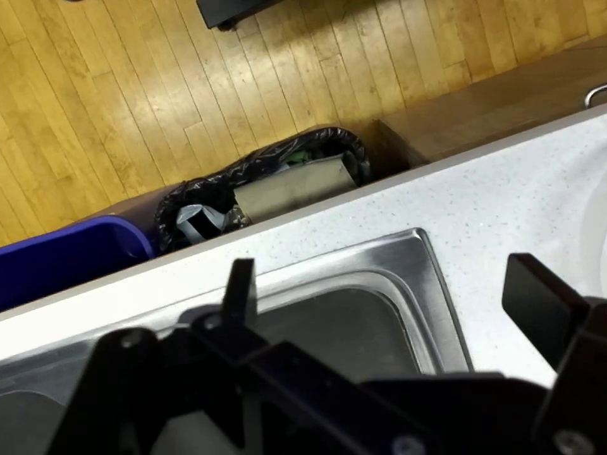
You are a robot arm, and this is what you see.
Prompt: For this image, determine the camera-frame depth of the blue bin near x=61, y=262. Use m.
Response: 0.986

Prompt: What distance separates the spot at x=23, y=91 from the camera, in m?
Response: 1.101

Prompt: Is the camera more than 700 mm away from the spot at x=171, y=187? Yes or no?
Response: yes

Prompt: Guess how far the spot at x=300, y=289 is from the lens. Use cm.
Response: 44.6

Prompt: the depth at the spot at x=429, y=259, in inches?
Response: 16.4

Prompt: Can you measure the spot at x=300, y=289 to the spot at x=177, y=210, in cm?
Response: 41.9

